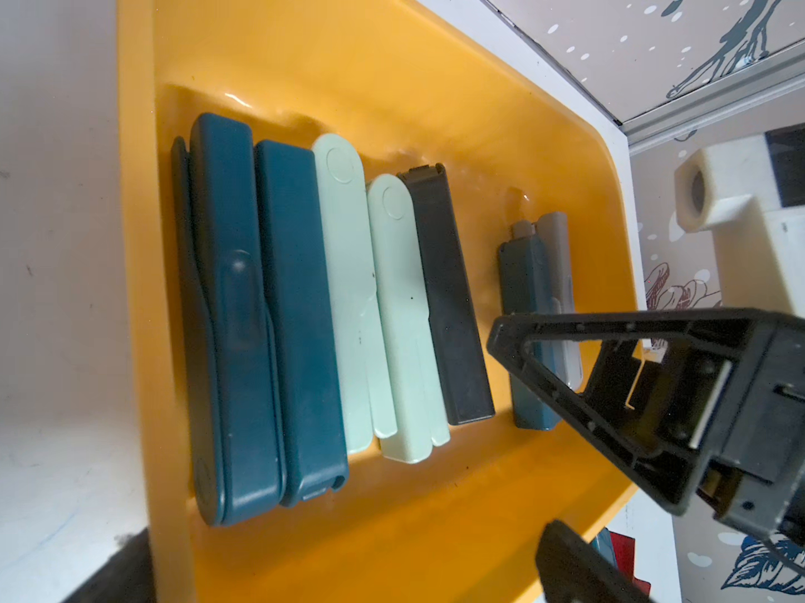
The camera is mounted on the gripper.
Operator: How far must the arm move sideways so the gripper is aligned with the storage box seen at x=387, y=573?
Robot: right 1.6cm
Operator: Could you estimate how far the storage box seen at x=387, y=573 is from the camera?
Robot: 17.4cm
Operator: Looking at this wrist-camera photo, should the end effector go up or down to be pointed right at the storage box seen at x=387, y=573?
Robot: down
